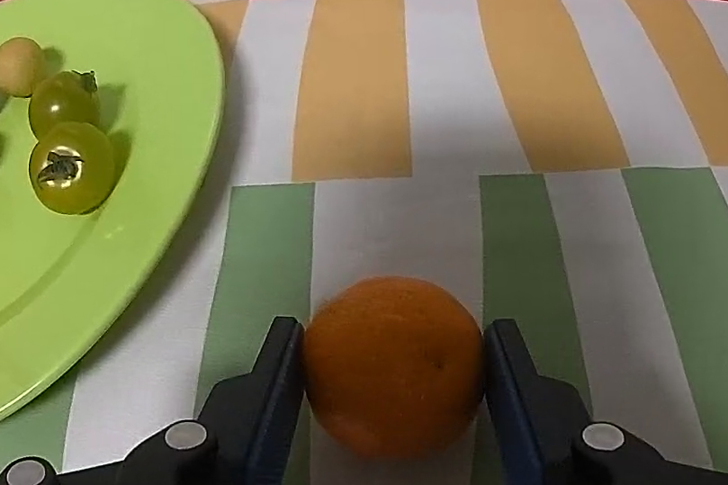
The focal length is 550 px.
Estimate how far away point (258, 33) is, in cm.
21.9
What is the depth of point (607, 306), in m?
0.142
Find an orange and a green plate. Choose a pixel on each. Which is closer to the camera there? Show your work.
Orange: at (393, 363), depth ≈ 9.9 cm
Green plate: at (148, 122), depth ≈ 17.3 cm
Compare the depths: 9.9 < 17.3
Closer to the camera: orange
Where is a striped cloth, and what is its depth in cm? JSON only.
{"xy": [580, 86], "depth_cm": 19.4}
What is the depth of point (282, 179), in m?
0.171
